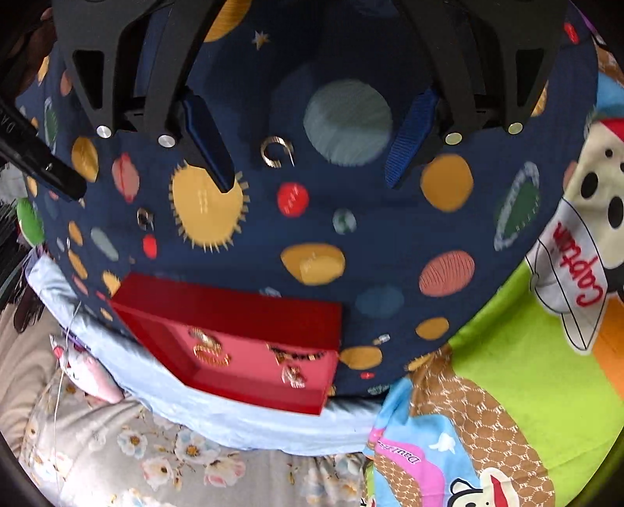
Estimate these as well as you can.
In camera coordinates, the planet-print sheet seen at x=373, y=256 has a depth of 17 centimeters.
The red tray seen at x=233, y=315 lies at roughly 19 centimeters from the camera.
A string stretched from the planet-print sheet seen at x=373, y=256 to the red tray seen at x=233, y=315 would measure 12 centimeters.
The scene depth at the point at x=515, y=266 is 16 centimeters.
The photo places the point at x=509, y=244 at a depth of 14 centimeters.
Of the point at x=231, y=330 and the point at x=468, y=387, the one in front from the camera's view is the point at x=231, y=330.
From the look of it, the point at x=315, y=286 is 19 centimeters from the camera.
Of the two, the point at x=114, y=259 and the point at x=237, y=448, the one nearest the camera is the point at x=114, y=259.
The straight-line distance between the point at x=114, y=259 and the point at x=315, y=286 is 24 centimeters.
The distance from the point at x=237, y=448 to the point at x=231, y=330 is 109 centimeters.
